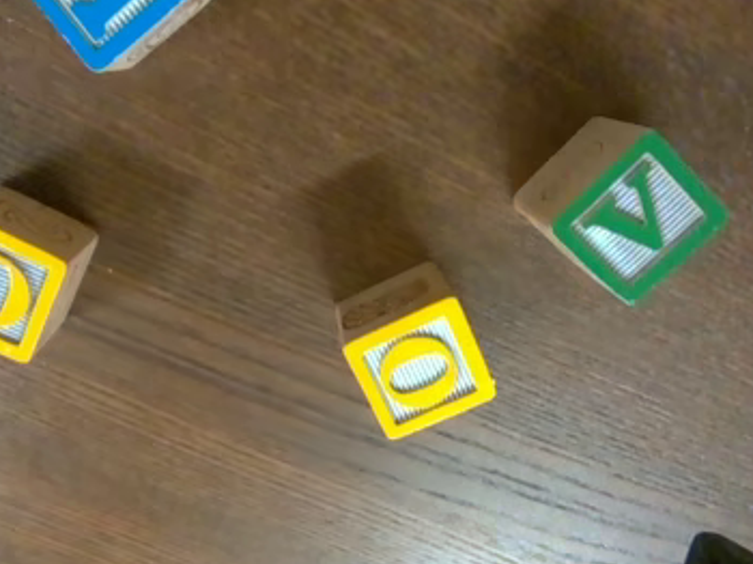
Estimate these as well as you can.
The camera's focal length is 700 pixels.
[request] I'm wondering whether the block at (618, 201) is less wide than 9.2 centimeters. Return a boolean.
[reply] True
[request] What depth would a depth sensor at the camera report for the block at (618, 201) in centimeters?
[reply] Around 15.6 centimeters.
